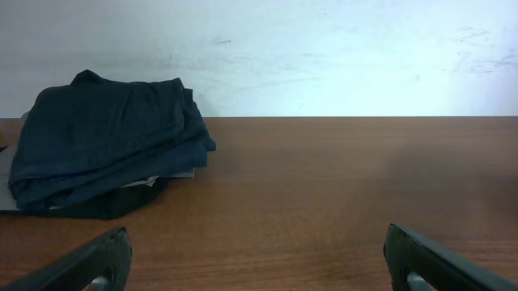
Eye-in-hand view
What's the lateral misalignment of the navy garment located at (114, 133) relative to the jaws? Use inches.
left by 8.7 inches

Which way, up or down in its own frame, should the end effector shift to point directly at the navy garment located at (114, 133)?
down

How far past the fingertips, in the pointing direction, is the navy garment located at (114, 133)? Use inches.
~11.4 inches

